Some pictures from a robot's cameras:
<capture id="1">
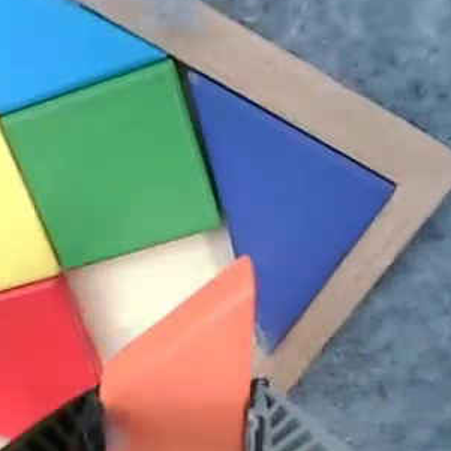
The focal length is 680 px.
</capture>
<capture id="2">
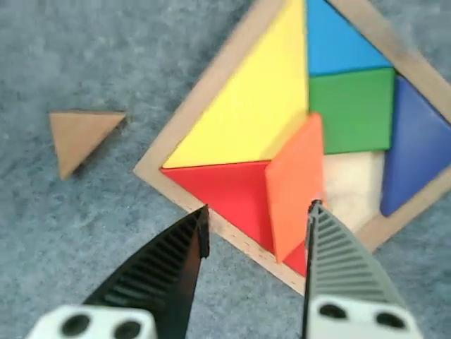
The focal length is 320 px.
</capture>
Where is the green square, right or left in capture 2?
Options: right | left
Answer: right
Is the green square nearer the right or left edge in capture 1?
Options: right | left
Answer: left
